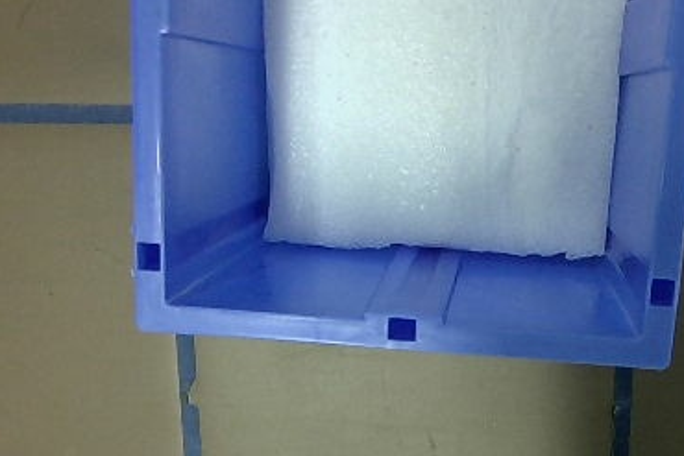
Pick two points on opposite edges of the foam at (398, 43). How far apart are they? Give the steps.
Actual size ≈ 15.9 cm
Endpoints: (266, 42), (617, 47)
Size in pixels = sqrt((617 - 266)^2 + (47 - 42)^2) = 351 px
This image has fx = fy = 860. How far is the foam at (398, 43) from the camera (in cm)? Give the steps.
Depth = focal length * actual size / size in pixels = 860 * 15.9 / 351 = 39.0 cm
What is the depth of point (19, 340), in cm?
46.7
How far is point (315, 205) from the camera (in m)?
0.407
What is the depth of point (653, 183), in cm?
32.1
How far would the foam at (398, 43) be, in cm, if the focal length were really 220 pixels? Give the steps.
Depth = focal length * actual size / size in pixels = 220 * 15.9 / 351 = 10.0 cm
